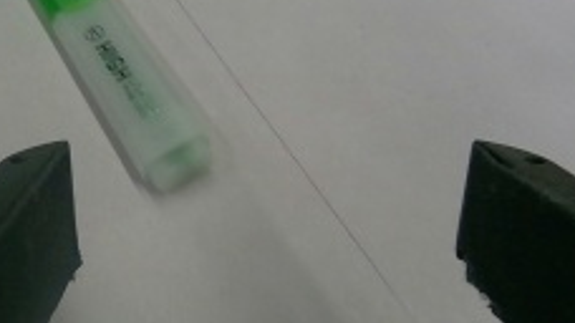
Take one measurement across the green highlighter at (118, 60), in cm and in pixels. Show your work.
True size ≈ 2.7 cm
Edges: (82, 85), (144, 42)
Size in the image = √((144 - 82)² + (85 - 42)²) = 75 px
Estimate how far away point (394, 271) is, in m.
0.166
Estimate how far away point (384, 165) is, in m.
0.182
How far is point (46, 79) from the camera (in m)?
0.205
